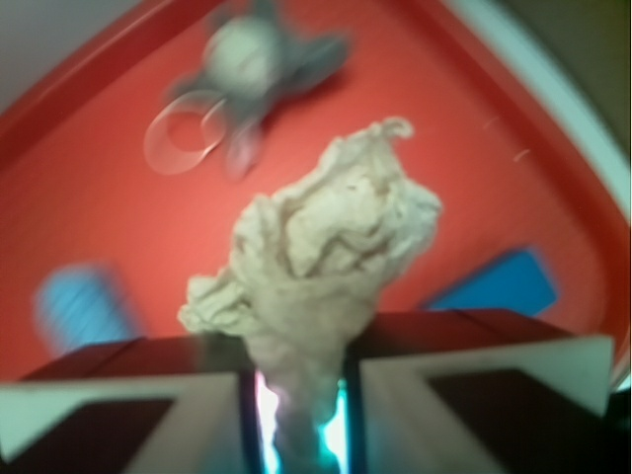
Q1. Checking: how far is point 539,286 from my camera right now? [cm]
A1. 14.5 centimeters

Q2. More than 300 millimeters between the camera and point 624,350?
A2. Nope

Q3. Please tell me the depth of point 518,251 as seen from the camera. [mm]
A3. 149 millimeters

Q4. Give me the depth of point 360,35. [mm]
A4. 171 millimeters

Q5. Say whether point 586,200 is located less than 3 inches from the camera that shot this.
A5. Nope

